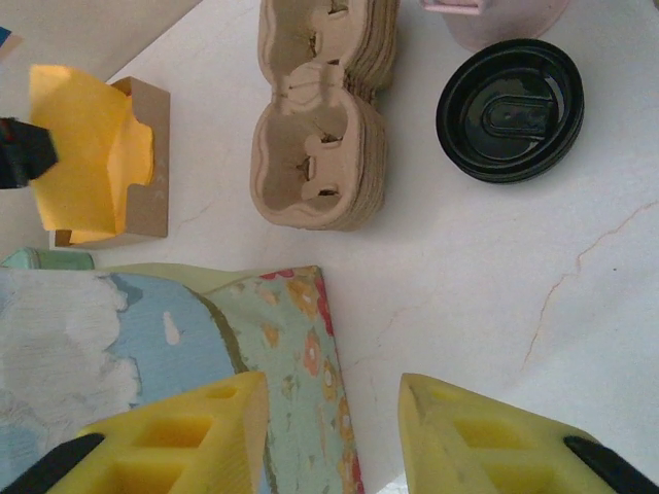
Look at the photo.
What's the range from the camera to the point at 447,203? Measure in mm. 323 millimeters
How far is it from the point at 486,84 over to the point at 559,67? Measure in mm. 49 millimeters
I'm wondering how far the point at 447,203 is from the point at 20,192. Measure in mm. 859 millimeters
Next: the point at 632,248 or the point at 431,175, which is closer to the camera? the point at 632,248
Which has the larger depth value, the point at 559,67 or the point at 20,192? the point at 20,192
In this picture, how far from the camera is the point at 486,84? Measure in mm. 283 millimeters
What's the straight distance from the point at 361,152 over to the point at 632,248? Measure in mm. 183 millimeters
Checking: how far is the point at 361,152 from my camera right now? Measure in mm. 280 millimeters
